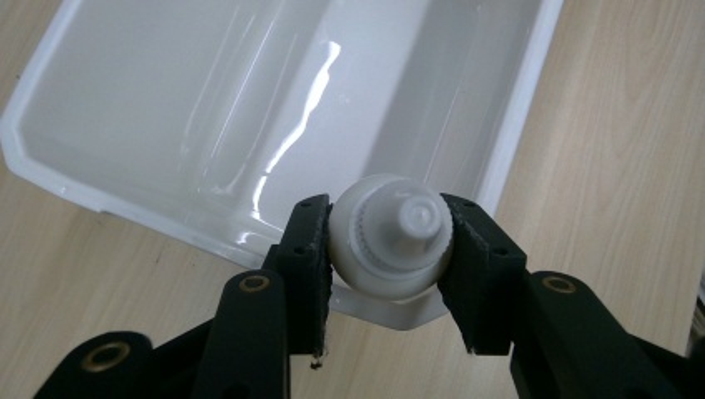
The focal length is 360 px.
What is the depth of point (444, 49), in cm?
26.9
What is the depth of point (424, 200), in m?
0.077
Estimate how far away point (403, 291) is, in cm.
8.7
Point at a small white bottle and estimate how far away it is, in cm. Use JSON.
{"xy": [389, 221], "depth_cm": 7.8}
